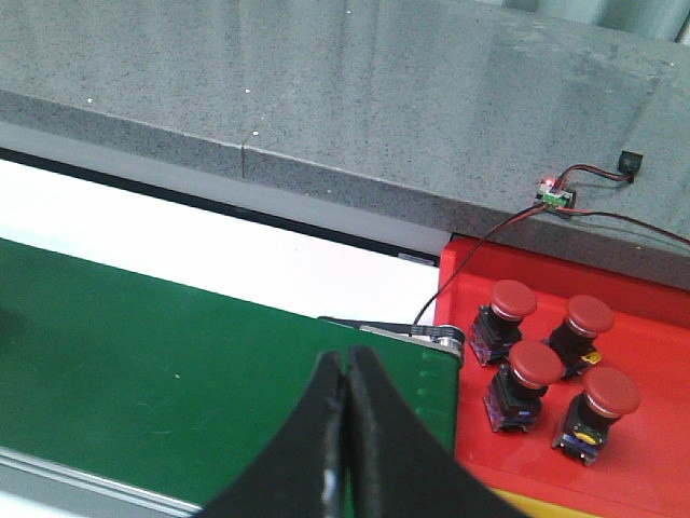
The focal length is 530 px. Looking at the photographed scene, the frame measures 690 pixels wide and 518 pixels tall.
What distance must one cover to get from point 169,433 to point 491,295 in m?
0.264

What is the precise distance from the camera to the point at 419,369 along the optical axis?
0.376 m

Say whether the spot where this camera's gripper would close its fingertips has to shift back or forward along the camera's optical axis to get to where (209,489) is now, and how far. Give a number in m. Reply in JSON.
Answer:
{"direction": "forward", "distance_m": 0.183}

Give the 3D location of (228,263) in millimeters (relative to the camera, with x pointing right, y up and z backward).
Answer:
(-113, -17, -527)

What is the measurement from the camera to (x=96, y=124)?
0.533 m

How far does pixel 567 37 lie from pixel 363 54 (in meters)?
0.385

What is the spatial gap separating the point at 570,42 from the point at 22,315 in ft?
2.782

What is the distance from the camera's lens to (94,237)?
0.531 m

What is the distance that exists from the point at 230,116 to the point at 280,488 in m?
0.522

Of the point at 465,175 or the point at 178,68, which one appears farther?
the point at 178,68

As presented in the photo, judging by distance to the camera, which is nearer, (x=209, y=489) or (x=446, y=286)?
(x=209, y=489)

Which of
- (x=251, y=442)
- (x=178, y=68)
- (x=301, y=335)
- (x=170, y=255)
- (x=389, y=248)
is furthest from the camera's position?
(x=178, y=68)

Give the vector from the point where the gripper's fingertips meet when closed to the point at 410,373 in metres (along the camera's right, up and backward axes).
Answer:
(0.045, -0.057, -0.255)

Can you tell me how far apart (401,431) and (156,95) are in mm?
555

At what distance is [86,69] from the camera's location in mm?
585

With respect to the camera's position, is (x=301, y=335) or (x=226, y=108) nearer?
(x=301, y=335)

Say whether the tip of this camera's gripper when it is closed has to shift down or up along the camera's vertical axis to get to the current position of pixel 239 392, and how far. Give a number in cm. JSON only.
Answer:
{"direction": "down", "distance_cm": 6.3}

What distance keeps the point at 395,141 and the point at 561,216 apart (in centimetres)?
17.9

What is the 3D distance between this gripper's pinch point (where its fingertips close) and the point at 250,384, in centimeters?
25.0

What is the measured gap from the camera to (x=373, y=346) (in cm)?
38.5

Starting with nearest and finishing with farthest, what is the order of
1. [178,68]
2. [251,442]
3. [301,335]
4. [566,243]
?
[251,442] → [301,335] → [566,243] → [178,68]

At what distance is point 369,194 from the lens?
1.679ft

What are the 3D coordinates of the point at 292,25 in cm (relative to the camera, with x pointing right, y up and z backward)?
(-6.9, 31.3, -75.5)

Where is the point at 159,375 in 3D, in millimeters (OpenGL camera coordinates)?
(-119, -84, -348)

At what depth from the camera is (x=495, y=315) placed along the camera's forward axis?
43.9 centimetres

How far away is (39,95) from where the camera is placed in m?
0.533

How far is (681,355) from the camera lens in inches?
20.01
